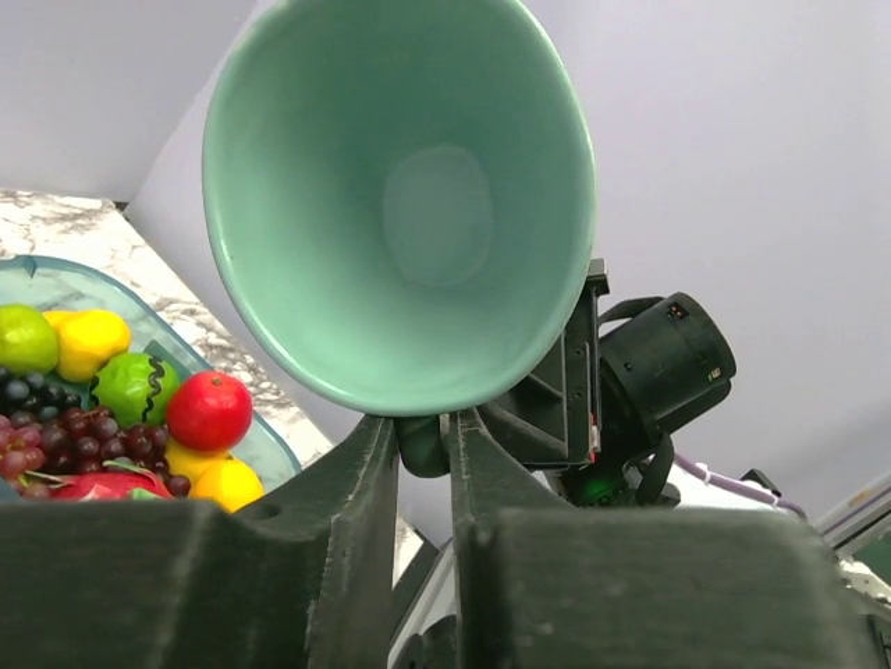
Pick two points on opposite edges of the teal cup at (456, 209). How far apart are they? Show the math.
Physical size ≈ 9.1 cm
Opposite edges: (205, 209), (593, 209)
Apparent size = 593 - 205 = 388 px
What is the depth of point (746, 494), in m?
0.431
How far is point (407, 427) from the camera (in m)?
0.131
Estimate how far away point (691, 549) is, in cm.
3.2
